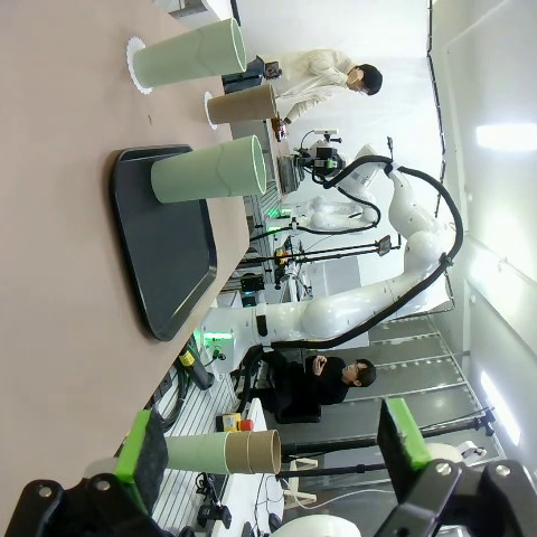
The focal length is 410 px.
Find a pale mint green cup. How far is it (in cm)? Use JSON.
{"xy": [225, 170], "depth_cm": 53.7}
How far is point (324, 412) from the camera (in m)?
3.920
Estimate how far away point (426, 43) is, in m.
2.811
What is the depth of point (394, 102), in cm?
309.4
